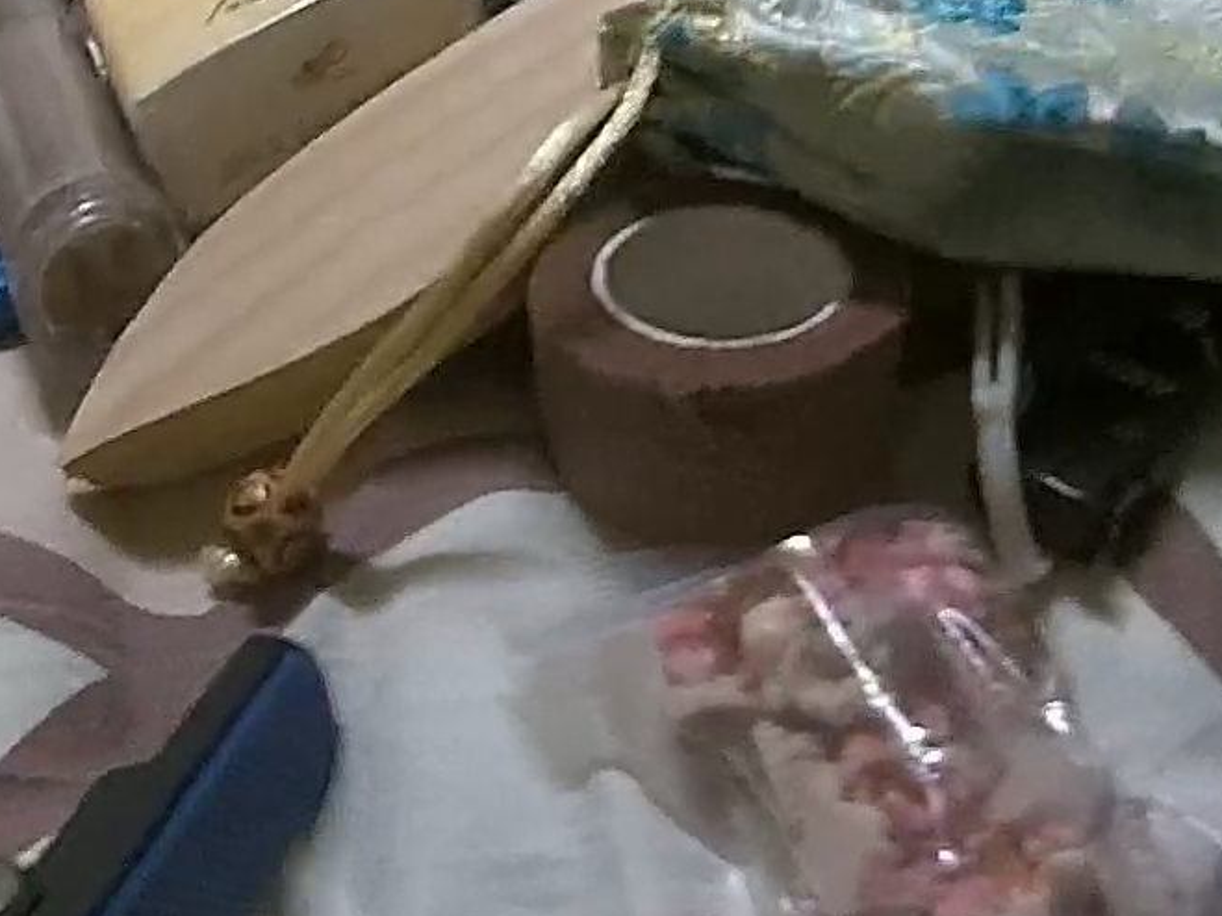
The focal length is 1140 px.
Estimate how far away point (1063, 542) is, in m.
0.12
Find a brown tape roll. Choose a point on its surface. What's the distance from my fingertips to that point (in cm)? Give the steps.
Where the fingertips would meet: pixel (776, 624), depth ≈ 13.1 cm
Brown tape roll: pixel (712, 340), depth ≈ 11.8 cm
Ahead = object depth − fingertip depth = 11.8 − 13.1 = -1.3 cm
Right of the fingertips ≈ -0.6 cm
Down from the fingertips ≈ -3.3 cm
Distance = √(ahead² + right² + down²) = √((-1.3)² + (-0.6)² + (-3.3)²) = 3.6 cm
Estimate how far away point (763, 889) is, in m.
0.10
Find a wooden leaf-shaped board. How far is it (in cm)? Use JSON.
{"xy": [238, 349], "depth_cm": 12.0}
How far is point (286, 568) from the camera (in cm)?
11.8
